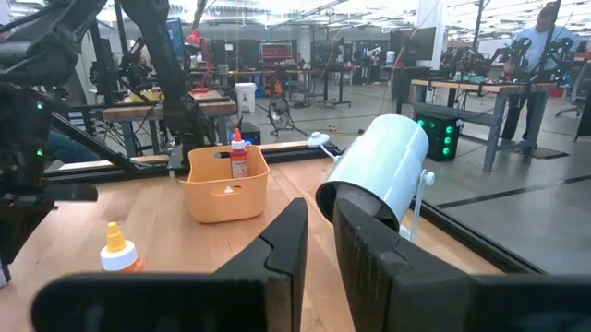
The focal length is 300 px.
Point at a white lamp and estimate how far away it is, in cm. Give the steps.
Position in the image: (379, 175)
Opposite edges: (318, 190), (430, 172)
Span in pixels = √((430 - 318)² + (190 - 172)²) = 113 px
True span ≈ 14.0 cm
Depth = focal length × true span / span in pixels = 300 × 14.0 / 113 = 37.2 cm
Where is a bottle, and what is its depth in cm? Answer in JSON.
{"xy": [120, 259], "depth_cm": 25.3}
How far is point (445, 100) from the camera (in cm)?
360.8
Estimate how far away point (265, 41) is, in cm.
424.7
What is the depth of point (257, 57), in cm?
425.5
